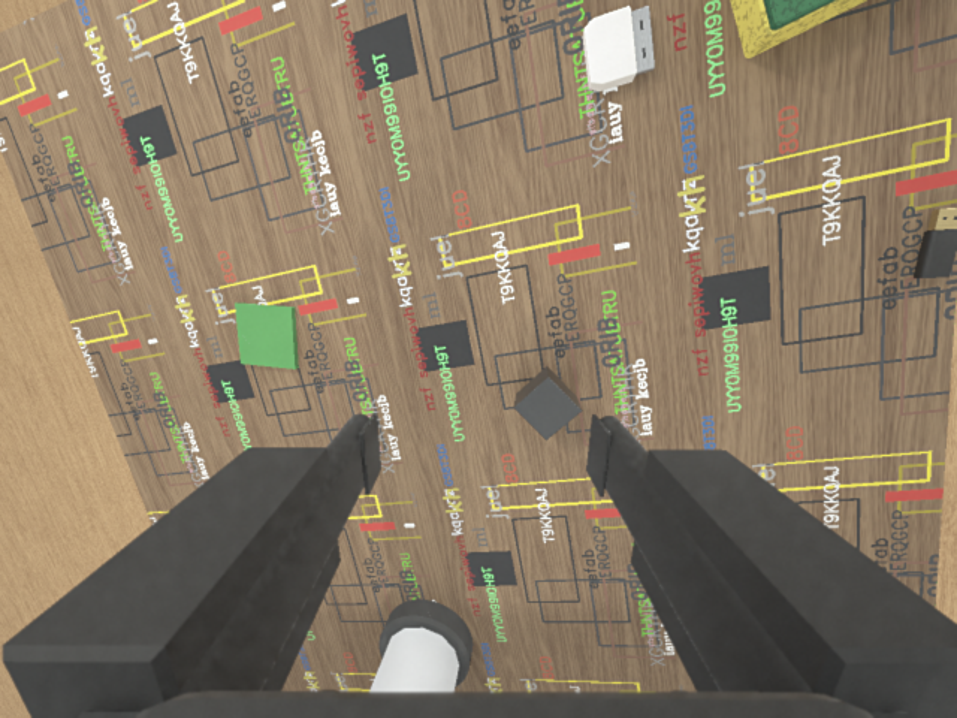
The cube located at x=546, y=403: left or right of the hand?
Right
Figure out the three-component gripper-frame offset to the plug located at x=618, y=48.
Right by 8.3 centimeters; up by 18.4 centimeters; forward by 14.5 centimeters
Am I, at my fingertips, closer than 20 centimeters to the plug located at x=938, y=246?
No
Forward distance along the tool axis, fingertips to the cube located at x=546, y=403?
11.5 centimeters
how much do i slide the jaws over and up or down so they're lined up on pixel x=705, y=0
Right by 13.4 centimeters; up by 21.0 centimeters
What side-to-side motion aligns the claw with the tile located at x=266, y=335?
Left by 18.4 centimeters
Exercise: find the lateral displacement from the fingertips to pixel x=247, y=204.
Left by 18.9 centimeters
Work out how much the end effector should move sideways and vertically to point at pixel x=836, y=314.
Right by 23.6 centimeters; up by 2.6 centimeters
